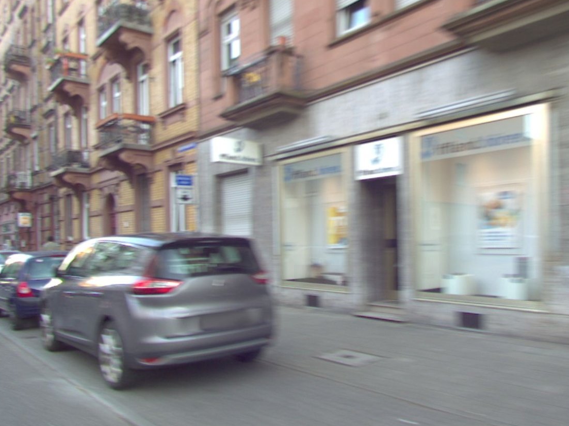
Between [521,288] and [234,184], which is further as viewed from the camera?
[234,184]

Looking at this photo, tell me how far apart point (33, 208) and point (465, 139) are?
2747cm

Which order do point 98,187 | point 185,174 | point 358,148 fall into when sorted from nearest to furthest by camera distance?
point 358,148, point 185,174, point 98,187

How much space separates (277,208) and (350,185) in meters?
1.67

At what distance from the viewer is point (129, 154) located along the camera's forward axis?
53.1ft

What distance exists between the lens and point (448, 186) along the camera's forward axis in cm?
845

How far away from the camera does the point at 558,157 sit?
618 centimetres

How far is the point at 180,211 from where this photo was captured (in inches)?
607

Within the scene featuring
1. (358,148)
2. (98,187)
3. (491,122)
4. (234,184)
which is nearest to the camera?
(491,122)

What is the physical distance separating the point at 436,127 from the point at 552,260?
2.63 metres

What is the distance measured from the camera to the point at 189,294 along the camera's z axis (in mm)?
5172

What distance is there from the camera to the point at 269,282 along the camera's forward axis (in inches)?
233

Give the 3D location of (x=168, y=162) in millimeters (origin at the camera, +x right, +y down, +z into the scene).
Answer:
(-3402, -1435, 15683)

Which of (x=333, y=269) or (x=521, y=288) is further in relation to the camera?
(x=333, y=269)

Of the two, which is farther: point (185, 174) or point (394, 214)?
point (185, 174)

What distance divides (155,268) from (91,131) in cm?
1828

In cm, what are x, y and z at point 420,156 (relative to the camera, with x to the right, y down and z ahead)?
(216, -86, 806)

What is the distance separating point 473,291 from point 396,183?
8.35 ft

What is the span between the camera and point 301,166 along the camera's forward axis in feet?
36.4

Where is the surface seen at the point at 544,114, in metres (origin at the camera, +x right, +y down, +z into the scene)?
(3.33, -1.23, 6.42)

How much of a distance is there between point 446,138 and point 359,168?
1574mm

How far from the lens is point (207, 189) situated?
13567mm

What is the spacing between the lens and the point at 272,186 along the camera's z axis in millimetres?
11243
